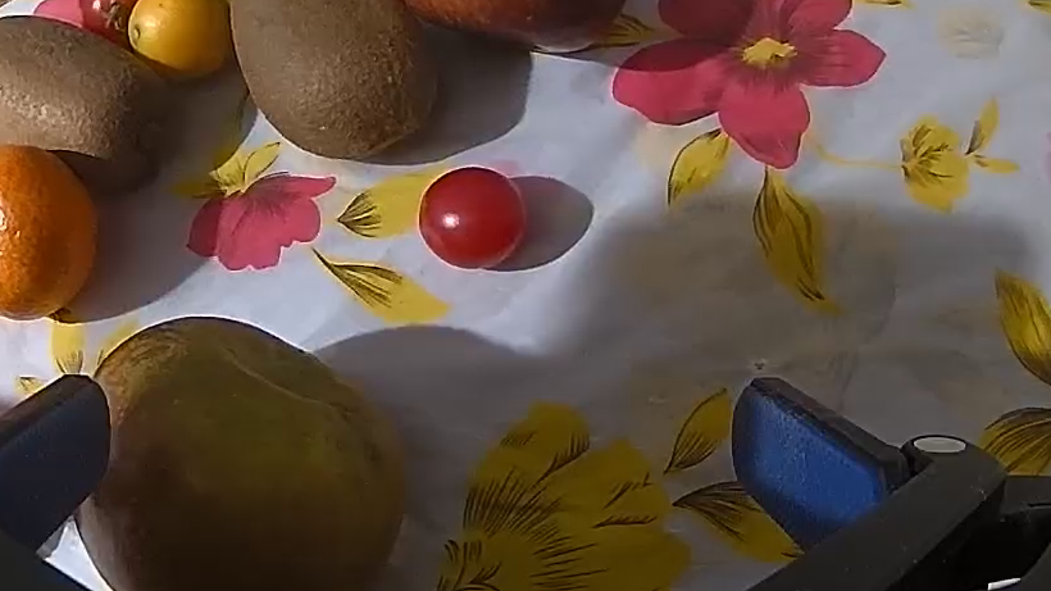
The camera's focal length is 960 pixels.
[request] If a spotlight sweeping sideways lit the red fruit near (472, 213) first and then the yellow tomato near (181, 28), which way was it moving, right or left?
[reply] left
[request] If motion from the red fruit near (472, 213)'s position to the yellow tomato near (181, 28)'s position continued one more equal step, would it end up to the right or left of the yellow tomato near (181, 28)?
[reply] left
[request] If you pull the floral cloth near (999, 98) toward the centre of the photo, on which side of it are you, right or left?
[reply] left
